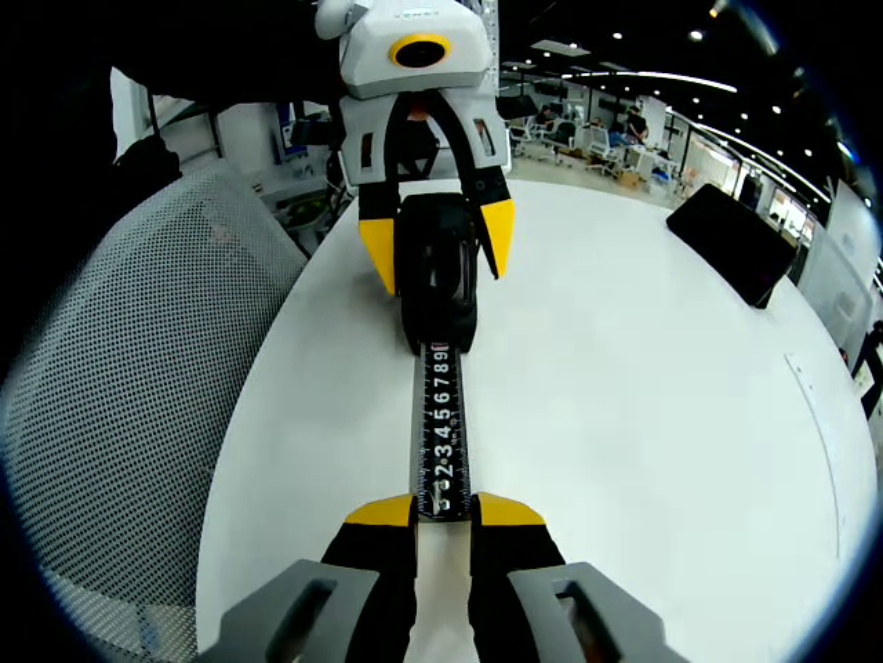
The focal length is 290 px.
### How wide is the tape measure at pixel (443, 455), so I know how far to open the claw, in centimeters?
~2.3 cm

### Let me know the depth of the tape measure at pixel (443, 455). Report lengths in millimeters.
~130 mm

